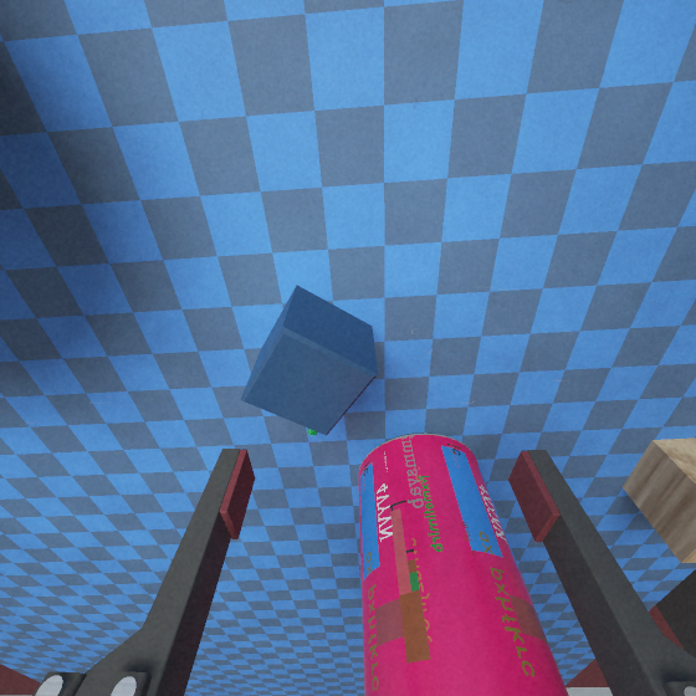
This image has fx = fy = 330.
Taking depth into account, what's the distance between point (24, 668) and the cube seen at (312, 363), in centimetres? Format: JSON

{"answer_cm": 62.3}

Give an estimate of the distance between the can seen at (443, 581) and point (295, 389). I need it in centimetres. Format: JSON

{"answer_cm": 8.3}

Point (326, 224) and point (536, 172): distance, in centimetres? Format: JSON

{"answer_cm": 7.0}

